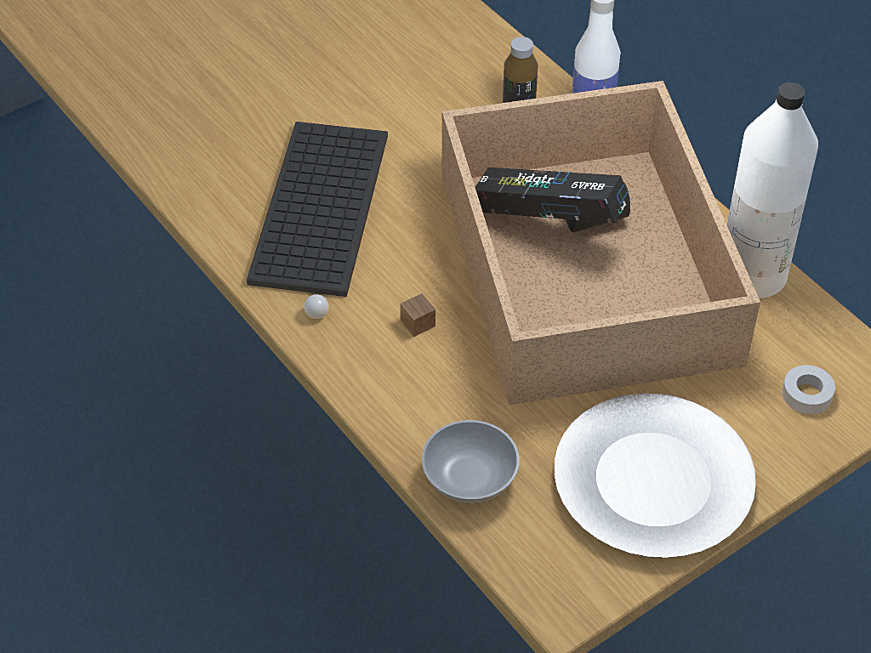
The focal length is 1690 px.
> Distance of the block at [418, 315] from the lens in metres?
Approx. 2.10 metres
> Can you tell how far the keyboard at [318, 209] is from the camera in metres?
Approx. 2.24 metres
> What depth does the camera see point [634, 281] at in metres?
Approx. 2.17 metres
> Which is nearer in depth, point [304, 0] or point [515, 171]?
Point [515, 171]
